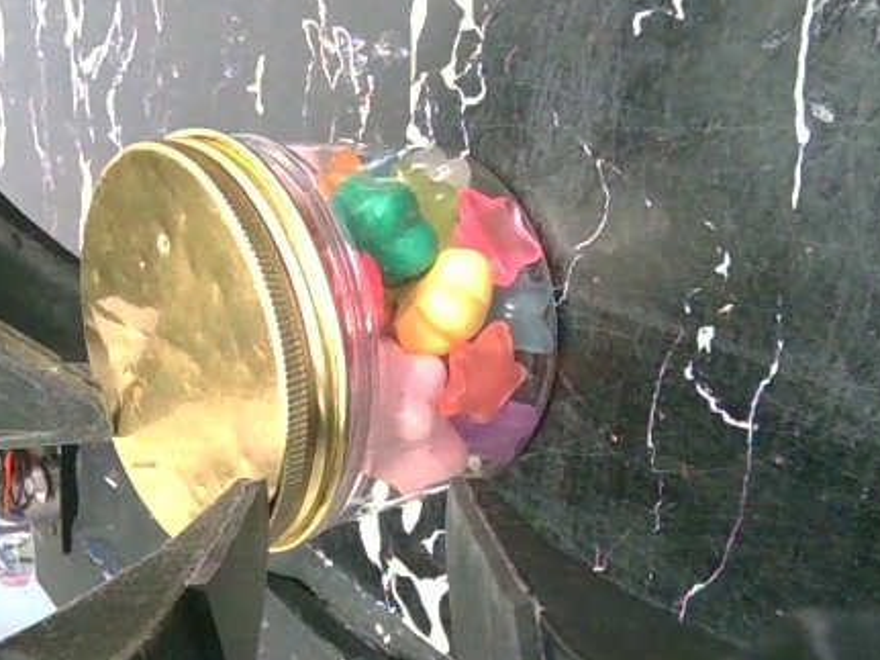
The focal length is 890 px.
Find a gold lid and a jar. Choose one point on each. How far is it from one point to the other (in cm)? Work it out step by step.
Gold lid: at (197, 336), depth ~ 16.3 cm
Jar: at (315, 285), depth ~ 14.5 cm
Offset across the image ~ 2.4 cm
Depth offset = 16.3 - 14.5 = 1.8 cm
Total distance = sqrt(offset across the image**2 + depth offset**2) = sqrt(2.4**2 + 1.8**2) = 3.0 cm
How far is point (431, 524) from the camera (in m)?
0.226
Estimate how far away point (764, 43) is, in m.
0.142
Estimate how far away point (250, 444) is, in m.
0.155
